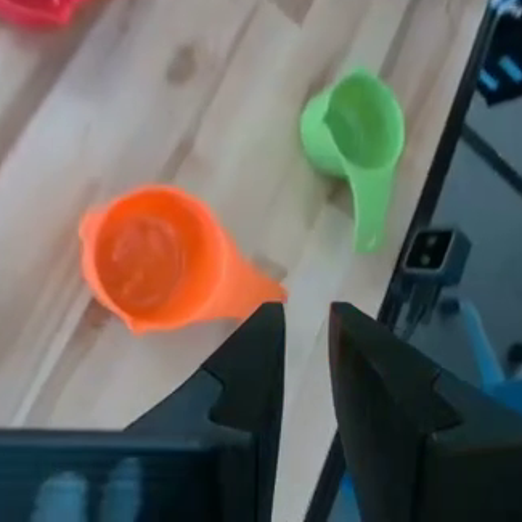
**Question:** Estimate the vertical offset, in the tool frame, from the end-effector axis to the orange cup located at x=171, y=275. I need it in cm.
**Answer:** The up/down offset of the orange cup located at x=171, y=275 from the tool axis, in gripper coordinates, is 9.2 cm down.

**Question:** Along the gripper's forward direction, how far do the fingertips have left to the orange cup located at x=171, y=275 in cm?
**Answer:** Something like 23.3 cm.

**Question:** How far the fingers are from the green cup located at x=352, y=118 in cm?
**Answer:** Around 36.1 cm to the green cup located at x=352, y=118.

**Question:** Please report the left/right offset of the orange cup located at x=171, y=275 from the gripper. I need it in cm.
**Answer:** 7.6 cm left or so.

